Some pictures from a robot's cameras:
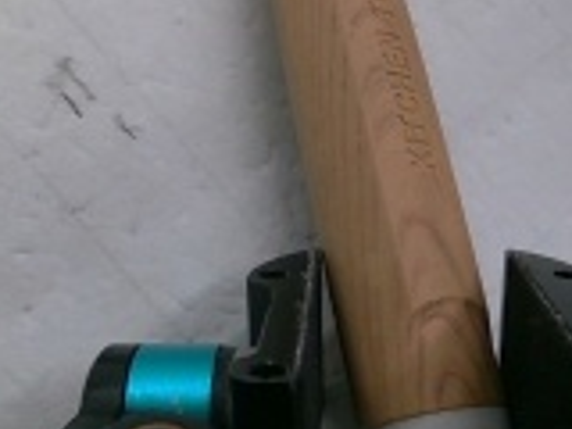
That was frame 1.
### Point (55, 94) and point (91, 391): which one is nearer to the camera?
Point (91, 391).

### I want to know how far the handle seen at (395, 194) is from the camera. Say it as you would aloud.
Nine centimetres.

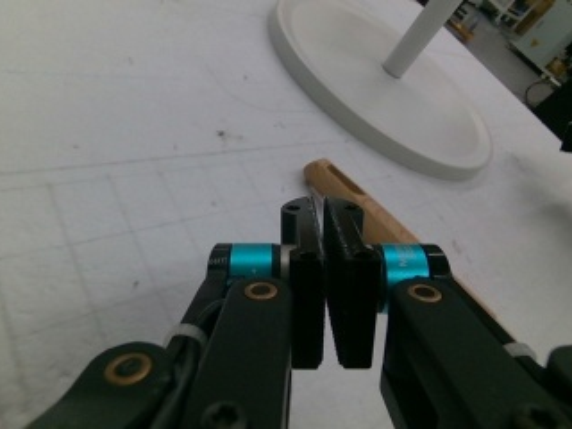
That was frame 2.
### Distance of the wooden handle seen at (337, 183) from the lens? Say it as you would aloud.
Nineteen centimetres.

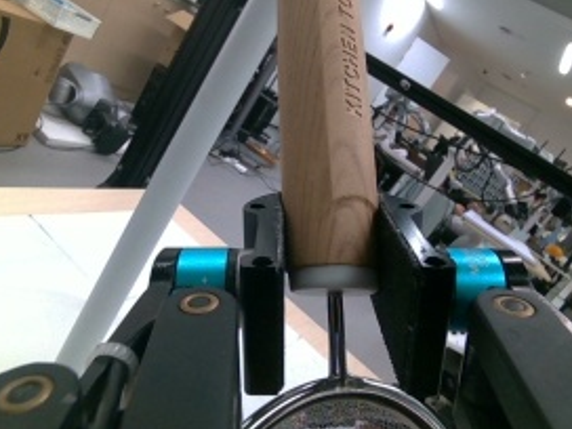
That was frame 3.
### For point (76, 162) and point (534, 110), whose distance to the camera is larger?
Point (534, 110).

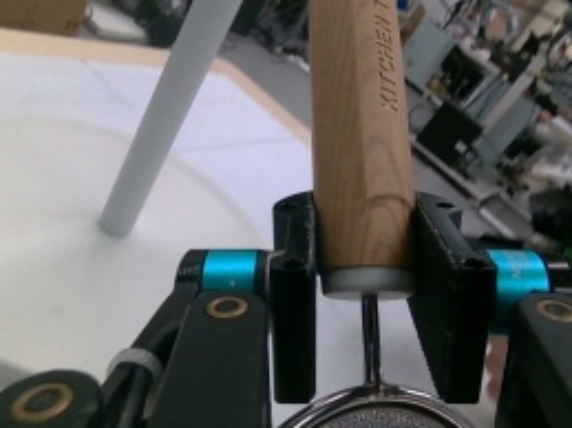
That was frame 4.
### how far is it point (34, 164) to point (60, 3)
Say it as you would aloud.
One hundred seventy-eight centimetres.

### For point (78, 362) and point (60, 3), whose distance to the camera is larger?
Point (60, 3).

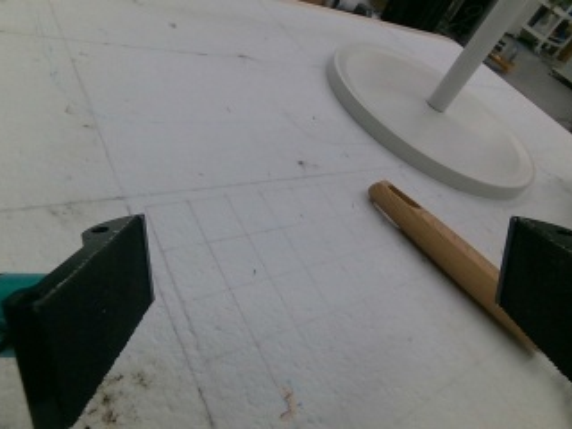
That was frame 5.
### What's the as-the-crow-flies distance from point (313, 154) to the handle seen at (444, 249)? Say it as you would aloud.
Ten centimetres.

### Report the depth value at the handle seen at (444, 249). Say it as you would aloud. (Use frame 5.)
Twenty-one centimetres.

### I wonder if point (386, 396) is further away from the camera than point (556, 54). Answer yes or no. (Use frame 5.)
No.

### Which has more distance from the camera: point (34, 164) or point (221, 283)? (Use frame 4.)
Point (34, 164).

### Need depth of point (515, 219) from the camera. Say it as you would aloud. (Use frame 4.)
Three hundred three centimetres.

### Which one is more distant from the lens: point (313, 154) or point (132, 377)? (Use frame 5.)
Point (313, 154).

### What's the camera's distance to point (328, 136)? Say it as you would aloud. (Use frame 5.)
Twenty-seven centimetres.

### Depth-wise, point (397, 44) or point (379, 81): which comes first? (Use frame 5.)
Point (379, 81).

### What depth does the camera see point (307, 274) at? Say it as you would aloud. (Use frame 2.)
Eight centimetres.

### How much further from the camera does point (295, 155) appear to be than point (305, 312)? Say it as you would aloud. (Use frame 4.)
Forty-five centimetres.

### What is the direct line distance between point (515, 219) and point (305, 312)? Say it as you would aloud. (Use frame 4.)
Three hundred thirty-one centimetres.

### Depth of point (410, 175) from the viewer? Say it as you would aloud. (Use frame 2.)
Twenty-five centimetres.

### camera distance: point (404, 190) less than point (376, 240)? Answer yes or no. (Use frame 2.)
No.

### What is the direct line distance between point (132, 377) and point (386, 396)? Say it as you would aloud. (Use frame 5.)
Ten centimetres.

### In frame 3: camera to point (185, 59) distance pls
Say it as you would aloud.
One hundred thirty centimetres.

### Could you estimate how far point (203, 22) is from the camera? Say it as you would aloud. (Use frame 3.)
One hundred twenty-six centimetres.

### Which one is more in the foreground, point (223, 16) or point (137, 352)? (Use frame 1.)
Point (137, 352).

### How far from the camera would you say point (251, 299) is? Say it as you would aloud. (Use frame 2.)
Seven centimetres.

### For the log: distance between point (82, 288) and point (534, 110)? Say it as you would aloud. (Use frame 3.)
Five hundred forty-seven centimetres.

